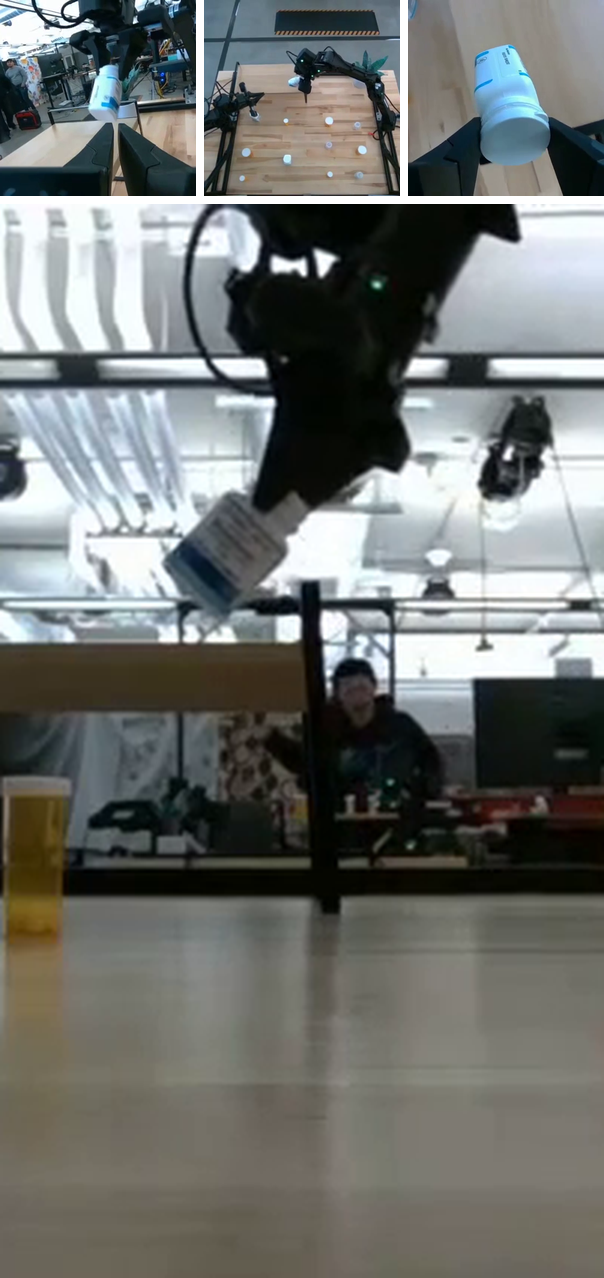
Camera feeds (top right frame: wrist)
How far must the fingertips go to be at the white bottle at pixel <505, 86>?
~1.0 in
